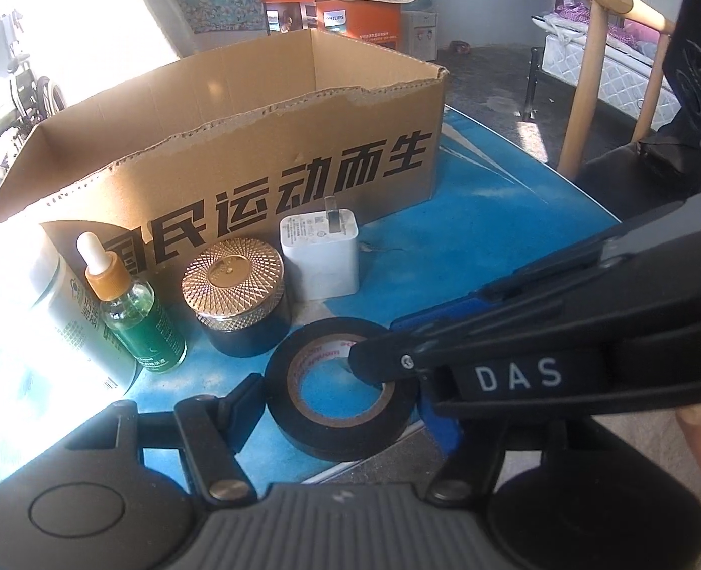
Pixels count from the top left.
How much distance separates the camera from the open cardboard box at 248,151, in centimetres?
19.4 centimetres

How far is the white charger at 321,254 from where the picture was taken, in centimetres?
21.3 centimetres

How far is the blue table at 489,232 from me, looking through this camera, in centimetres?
28.3 centimetres

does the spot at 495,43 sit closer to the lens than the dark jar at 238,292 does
No

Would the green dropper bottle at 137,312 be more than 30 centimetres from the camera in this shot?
No

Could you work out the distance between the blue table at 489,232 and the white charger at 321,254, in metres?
0.148 metres

